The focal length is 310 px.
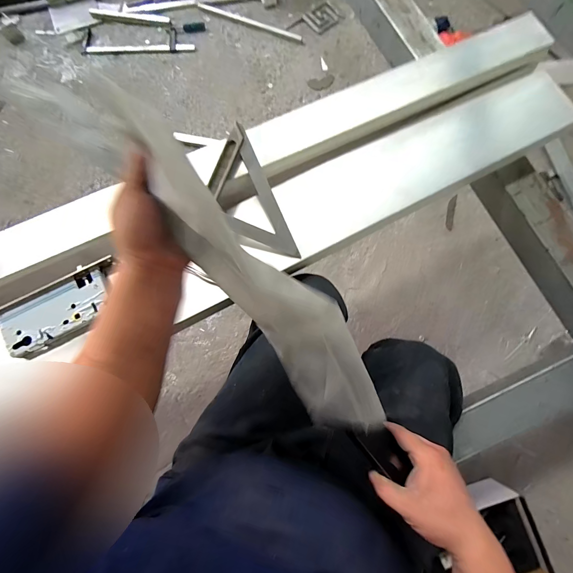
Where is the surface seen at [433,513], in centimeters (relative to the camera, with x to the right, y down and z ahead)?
(15.1, 23.5, 29.2)

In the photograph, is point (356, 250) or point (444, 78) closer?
point (444, 78)

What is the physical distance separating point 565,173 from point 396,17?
84.9 cm

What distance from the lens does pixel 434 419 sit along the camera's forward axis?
489mm

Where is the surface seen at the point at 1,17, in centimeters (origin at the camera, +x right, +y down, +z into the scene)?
(-117.1, -110.2, 140.4)

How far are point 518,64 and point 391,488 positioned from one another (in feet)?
2.61

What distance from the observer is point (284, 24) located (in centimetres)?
137.4

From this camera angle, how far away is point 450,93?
595 millimetres

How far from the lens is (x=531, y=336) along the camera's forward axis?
919 millimetres

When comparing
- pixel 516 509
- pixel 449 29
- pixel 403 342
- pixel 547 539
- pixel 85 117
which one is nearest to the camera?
pixel 85 117

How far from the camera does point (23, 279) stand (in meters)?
0.54

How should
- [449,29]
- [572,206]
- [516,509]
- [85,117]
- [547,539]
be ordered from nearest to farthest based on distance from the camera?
[85,117] → [516,509] → [547,539] → [572,206] → [449,29]

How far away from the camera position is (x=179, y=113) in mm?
1254

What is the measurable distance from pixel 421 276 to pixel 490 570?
32.93 inches

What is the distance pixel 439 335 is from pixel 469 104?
0.63m

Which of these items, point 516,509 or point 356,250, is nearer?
point 516,509

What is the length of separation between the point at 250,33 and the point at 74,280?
1360 mm

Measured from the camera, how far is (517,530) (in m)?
0.69

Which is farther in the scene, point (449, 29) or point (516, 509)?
point (449, 29)

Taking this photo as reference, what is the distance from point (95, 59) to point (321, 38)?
935 millimetres

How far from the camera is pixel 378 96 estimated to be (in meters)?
0.58

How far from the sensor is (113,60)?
1354 millimetres

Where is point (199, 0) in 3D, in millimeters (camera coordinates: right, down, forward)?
(-370, -1234, 1433)
